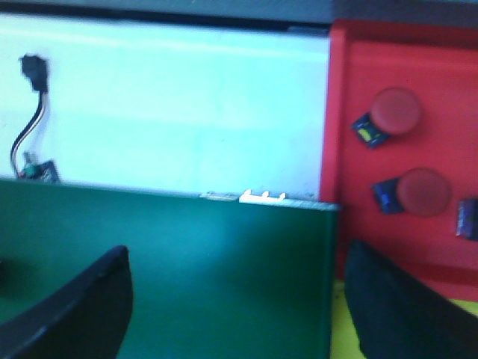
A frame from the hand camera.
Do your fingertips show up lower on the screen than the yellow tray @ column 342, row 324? No.
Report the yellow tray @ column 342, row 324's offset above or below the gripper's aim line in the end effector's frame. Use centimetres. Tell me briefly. Offset is 18.2 cm down.
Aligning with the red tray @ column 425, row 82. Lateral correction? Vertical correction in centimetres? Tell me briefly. That's 17.5 cm to the right and 2.5 cm up.
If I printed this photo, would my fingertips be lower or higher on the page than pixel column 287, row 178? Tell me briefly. The fingertips are lower in the photo.
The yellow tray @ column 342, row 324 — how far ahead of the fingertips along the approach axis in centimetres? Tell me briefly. About 17.3 cm.
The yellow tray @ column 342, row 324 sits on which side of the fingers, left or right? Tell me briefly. I'd say right.
